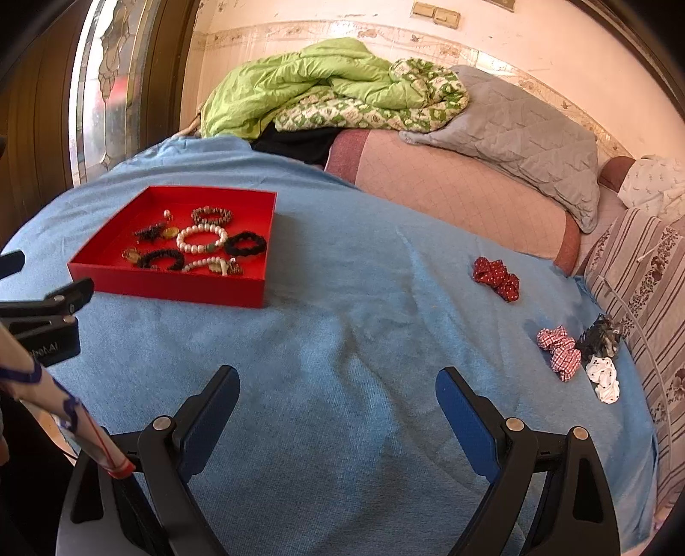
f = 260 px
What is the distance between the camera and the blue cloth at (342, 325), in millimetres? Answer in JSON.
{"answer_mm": 254}
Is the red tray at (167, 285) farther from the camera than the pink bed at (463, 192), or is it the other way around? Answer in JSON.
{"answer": "pink bed"}
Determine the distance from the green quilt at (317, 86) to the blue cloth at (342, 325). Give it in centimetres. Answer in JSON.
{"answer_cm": 77.9}
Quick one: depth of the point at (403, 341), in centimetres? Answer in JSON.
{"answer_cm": 25.7}
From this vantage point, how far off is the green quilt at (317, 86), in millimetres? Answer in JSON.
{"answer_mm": 626}
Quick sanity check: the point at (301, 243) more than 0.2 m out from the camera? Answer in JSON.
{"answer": true}
